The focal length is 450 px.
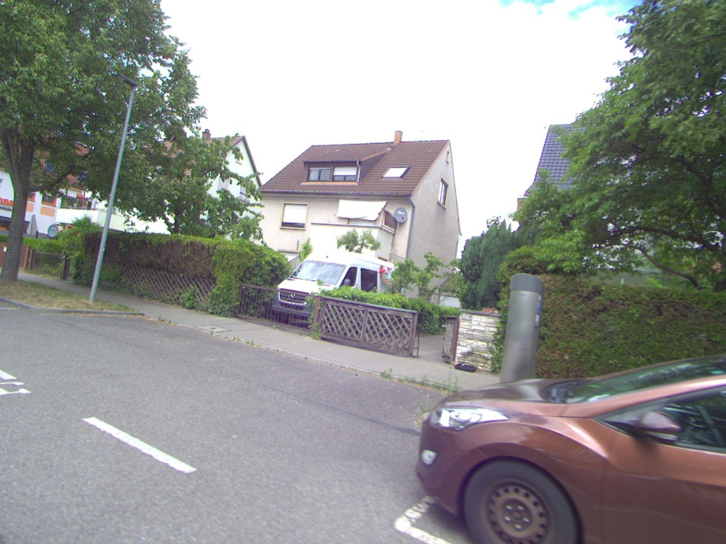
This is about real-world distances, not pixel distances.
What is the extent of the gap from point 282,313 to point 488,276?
553 centimetres

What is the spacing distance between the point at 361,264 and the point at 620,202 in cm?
788

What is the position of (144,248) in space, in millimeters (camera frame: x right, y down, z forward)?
(-7468, -762, 15101)

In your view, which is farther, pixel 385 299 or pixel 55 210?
pixel 55 210

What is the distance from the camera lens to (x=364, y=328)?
10784 millimetres

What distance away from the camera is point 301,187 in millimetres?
28081

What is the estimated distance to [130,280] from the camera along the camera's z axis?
15.7 metres

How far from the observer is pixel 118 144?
12.9 m

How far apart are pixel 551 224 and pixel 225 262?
875 cm

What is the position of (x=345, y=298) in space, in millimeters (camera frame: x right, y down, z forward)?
(-472, 692, 12168)

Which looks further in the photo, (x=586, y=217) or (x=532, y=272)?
(x=532, y=272)

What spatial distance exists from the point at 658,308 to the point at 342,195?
65.9 feet

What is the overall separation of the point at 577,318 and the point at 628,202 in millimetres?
2282

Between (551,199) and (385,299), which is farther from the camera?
(385,299)

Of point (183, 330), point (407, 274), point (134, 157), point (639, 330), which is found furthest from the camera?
point (407, 274)

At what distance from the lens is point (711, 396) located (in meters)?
2.40

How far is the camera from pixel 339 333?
11.9 meters

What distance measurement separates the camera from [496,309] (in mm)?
9367

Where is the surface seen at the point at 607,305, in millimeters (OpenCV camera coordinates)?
(4332, 580, 8088)

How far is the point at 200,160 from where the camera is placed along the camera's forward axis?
589 inches

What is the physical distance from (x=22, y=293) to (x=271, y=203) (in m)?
18.1

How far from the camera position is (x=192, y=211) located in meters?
18.7

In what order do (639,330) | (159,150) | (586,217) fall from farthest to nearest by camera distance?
(159,150), (586,217), (639,330)
